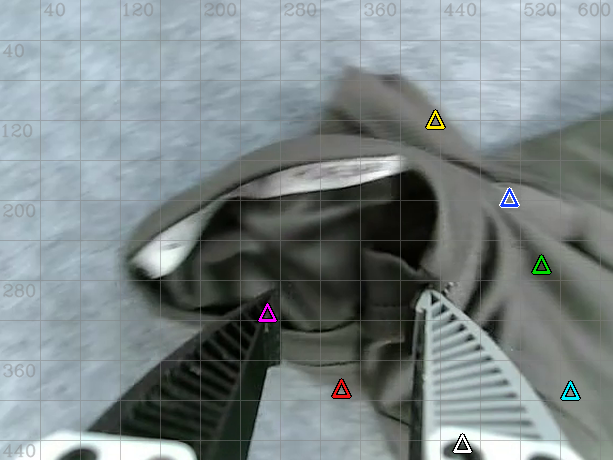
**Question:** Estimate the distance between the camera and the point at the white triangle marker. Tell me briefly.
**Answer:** 3.0 in, roughly.

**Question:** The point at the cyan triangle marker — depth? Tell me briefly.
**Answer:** Close to 6.1 in.

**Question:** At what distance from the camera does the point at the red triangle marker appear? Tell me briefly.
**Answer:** Somewhere near 6.3 in.

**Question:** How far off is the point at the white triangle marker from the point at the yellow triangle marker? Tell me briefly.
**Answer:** Approximately 4.3 in.

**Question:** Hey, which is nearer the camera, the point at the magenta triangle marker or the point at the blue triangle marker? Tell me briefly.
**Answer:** The point at the magenta triangle marker, it seems.

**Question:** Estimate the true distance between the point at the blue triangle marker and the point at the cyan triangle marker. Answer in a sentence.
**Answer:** It's about 2.5 in.

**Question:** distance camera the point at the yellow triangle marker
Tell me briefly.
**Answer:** 6.2 in or so.

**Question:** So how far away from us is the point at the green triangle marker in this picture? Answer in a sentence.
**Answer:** The depth is 6.1 in.

